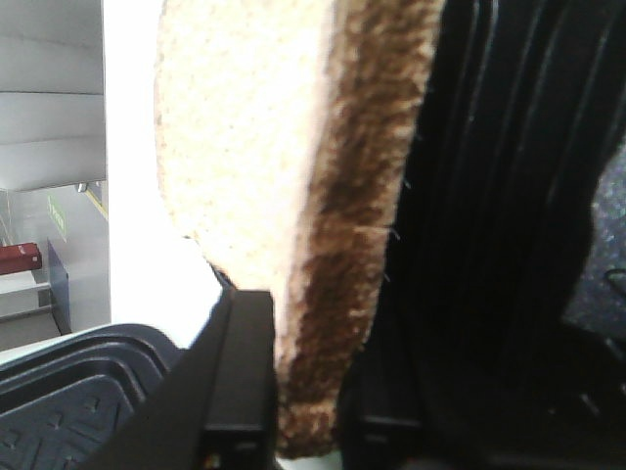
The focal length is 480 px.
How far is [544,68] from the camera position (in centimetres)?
8.6

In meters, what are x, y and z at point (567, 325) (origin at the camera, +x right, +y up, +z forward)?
(0.048, -0.021, 0.092)

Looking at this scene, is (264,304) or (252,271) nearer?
(264,304)

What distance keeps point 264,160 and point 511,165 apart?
0.179 ft

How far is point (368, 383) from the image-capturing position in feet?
0.274

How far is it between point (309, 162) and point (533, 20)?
49 mm

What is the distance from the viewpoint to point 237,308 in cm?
9.9

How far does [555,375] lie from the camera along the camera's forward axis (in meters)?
0.095

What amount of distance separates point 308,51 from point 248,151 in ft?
0.108

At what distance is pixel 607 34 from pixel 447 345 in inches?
2.32

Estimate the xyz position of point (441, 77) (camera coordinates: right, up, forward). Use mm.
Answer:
(27, 29, 104)

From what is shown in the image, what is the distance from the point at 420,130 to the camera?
0.111m

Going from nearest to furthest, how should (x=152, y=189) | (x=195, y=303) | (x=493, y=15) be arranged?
(x=493, y=15), (x=195, y=303), (x=152, y=189)

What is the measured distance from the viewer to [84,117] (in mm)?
1242

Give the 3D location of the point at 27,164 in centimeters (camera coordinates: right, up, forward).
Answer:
(-66.9, 11.5, 113.2)

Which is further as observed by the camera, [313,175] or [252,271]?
[252,271]

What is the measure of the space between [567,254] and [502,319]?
0.067ft

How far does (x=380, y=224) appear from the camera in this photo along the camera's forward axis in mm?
78

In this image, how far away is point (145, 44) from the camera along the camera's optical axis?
0.376m

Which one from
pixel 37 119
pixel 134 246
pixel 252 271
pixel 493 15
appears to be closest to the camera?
pixel 493 15

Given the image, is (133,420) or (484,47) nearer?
(133,420)

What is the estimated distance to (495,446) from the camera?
2.59 inches

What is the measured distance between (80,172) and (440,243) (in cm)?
122.2
